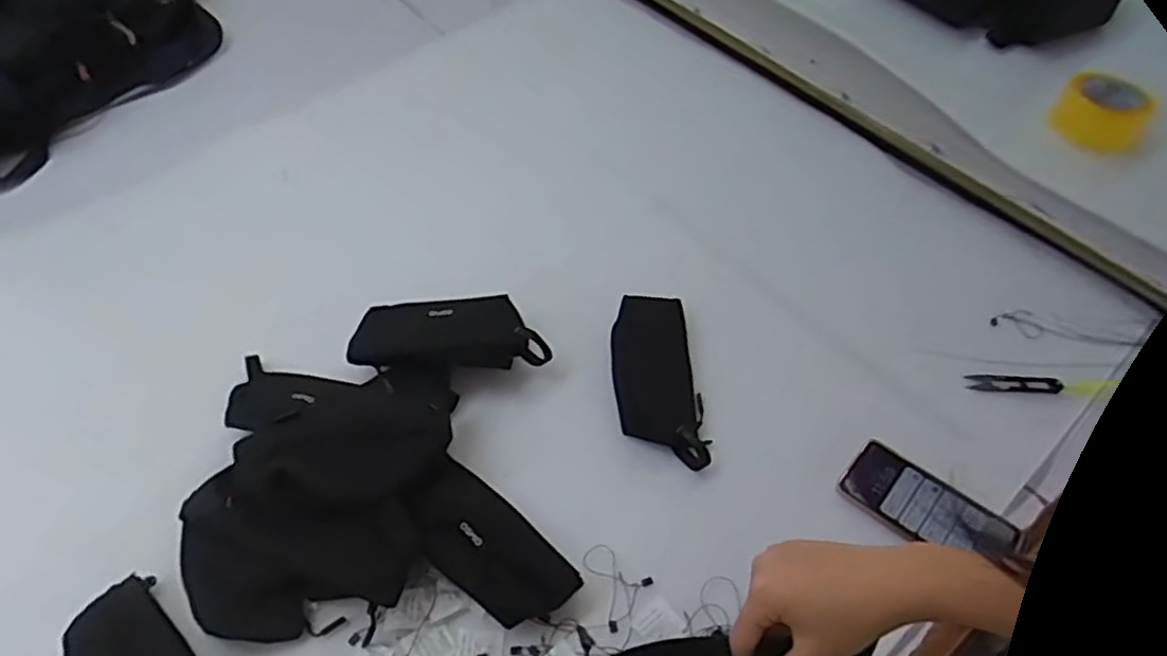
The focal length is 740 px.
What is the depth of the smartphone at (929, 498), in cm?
74.6
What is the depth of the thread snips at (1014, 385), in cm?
84.4
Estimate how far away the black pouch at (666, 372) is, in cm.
83.9
